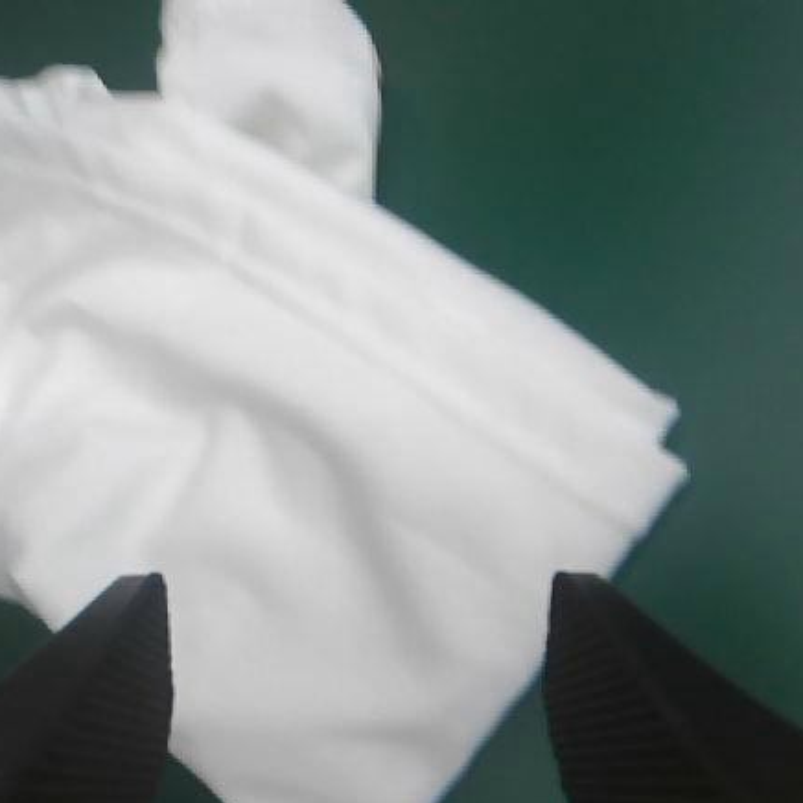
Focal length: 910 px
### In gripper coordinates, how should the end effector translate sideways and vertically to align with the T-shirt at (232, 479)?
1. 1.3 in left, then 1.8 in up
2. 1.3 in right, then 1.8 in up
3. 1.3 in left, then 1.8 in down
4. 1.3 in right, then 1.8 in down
3

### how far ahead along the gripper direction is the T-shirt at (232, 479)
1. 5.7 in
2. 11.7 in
1

